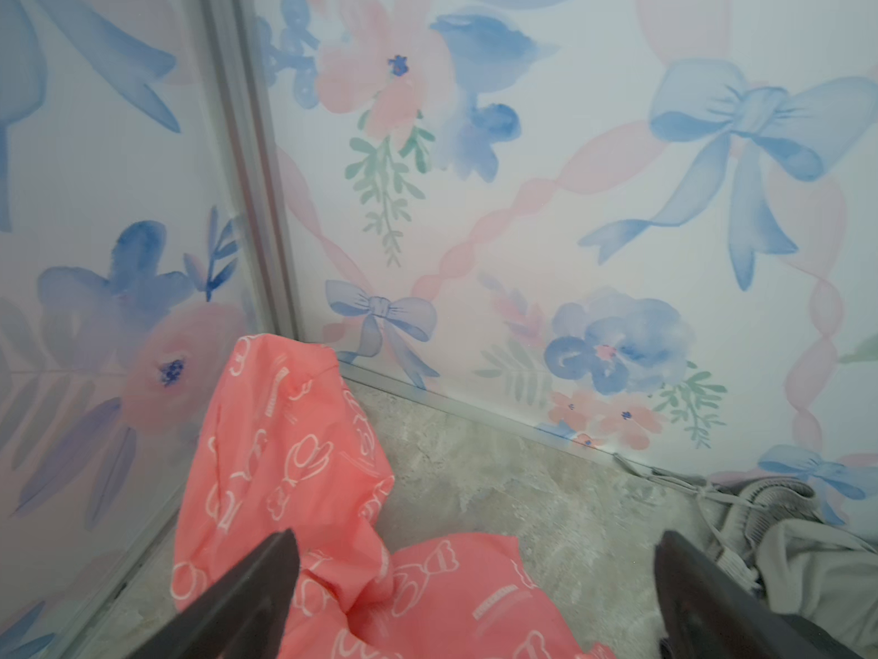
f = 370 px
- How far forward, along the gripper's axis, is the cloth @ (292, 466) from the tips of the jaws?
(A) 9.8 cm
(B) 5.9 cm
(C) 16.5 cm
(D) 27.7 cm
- (C)
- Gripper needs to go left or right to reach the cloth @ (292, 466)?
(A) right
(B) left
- (B)
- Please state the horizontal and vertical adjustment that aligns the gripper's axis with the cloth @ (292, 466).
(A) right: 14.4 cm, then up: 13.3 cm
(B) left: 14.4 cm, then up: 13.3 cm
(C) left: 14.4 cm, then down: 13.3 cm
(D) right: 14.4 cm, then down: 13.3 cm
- (C)
